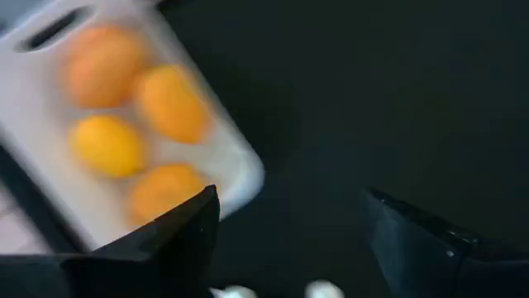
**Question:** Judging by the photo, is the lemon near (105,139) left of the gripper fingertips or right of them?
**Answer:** Left.

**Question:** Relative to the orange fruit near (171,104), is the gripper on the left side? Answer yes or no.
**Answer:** No.

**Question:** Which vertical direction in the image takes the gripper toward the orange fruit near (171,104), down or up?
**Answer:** Up.

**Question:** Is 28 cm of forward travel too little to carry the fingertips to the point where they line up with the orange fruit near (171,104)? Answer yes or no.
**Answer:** No.

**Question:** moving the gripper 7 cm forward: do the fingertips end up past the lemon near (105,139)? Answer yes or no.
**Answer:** No.

